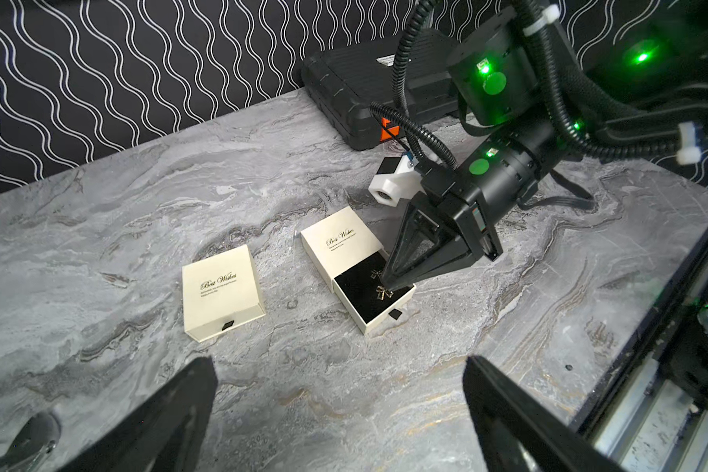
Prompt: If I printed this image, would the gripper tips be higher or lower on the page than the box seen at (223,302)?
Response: Lower.

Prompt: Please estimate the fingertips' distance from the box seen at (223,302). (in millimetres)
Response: 235 millimetres.

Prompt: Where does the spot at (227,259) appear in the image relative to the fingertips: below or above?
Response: Above.

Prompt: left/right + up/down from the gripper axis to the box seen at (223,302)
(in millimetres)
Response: 128 millimetres left, then 116 millimetres down.

